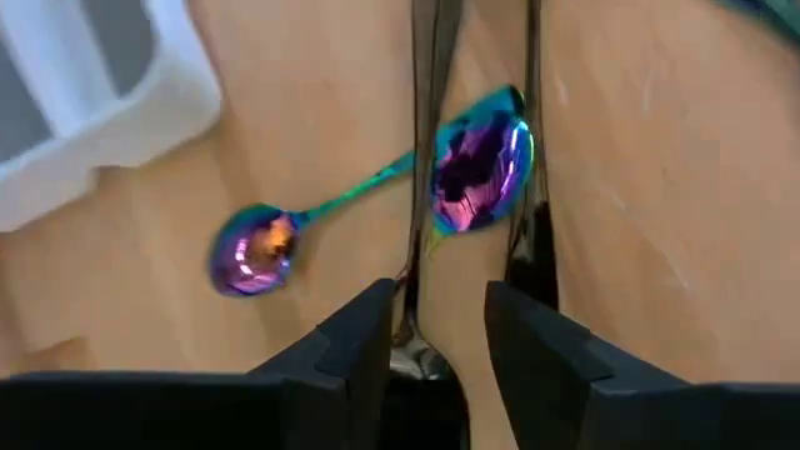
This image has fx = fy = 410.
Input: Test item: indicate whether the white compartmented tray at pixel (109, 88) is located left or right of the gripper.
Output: Left
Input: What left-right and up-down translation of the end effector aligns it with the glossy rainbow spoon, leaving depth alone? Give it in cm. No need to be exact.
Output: 2 centimetres to the right and 4 centimetres up
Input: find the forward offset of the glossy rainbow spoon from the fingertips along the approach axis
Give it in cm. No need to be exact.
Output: 4 centimetres
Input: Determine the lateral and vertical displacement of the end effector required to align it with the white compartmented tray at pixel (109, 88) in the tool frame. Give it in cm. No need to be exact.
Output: 13 centimetres to the left and 5 centimetres up
